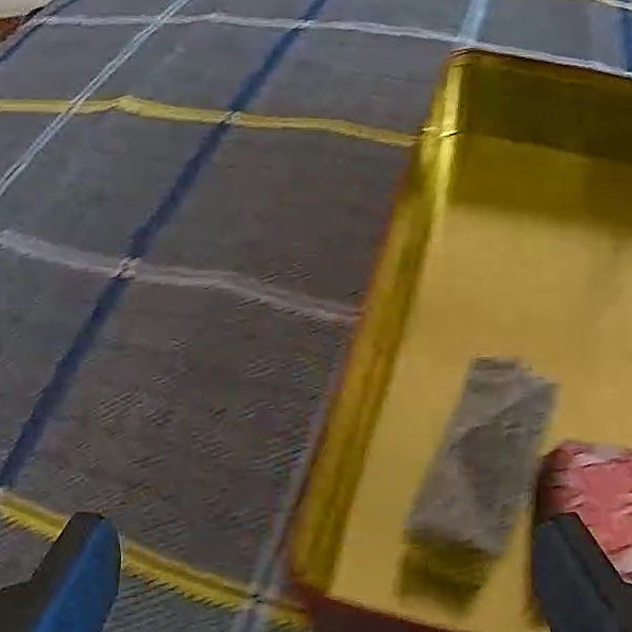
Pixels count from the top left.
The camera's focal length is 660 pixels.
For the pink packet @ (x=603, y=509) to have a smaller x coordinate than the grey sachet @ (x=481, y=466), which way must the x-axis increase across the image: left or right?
left

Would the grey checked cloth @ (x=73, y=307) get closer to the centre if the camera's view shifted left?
yes

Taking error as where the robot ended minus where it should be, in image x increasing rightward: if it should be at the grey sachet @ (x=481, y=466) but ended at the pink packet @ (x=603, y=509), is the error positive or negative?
positive

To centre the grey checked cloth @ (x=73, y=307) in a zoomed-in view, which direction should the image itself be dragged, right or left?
right

